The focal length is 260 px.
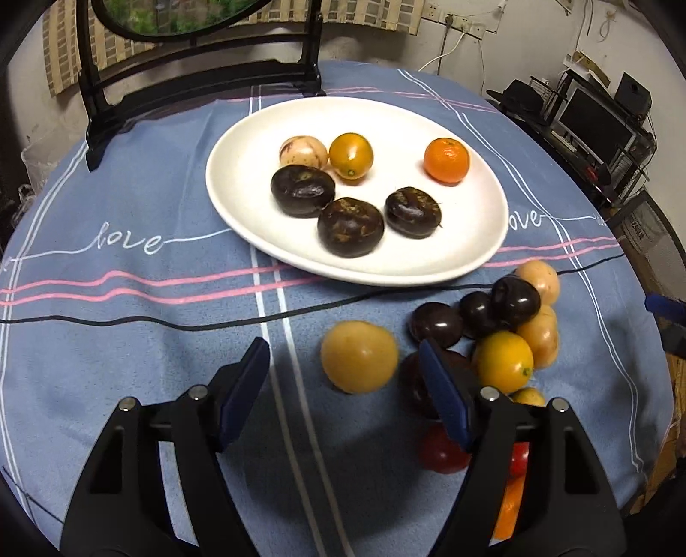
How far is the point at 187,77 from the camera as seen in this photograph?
0.821 ft

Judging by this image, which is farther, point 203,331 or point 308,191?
point 308,191

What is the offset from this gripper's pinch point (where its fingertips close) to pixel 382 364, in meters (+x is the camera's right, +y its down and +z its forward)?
(0.019, 0.008, -0.014)

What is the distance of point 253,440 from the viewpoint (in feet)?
0.36

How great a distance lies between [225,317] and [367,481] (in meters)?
0.12

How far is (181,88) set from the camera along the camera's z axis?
259 millimetres

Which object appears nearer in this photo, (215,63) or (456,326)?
(456,326)

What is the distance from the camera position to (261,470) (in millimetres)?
100

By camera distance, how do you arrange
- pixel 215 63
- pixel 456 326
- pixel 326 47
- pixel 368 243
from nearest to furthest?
1. pixel 456 326
2. pixel 368 243
3. pixel 215 63
4. pixel 326 47

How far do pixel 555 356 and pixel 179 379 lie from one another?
9.16 inches

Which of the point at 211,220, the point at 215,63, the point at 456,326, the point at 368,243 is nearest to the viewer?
the point at 456,326

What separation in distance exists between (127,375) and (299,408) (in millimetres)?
107

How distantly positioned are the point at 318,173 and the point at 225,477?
7.86 inches

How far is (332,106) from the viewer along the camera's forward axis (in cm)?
26.2

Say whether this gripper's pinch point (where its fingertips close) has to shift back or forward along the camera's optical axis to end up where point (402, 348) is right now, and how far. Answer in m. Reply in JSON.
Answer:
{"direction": "forward", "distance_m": 0.019}

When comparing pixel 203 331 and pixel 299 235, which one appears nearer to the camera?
pixel 203 331

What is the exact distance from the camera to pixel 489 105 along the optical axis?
423mm

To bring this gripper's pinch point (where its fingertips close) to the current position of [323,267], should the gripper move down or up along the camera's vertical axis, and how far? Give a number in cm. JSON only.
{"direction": "up", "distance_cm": 3.7}

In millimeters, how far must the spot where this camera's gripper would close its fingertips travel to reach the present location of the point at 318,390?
32

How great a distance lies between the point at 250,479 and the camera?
96 mm

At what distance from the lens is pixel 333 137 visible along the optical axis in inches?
10.02

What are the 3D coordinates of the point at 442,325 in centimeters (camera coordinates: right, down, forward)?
(5.4, 2.9, 13.5)

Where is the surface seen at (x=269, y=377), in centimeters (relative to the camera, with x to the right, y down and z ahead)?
(-4.0, 5.8, 13.3)

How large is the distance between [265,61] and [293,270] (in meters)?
0.33

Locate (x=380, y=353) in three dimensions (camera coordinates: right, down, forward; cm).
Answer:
(1.8, 3.8, 11.7)

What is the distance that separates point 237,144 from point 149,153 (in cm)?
13.3

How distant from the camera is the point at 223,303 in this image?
0.490 ft
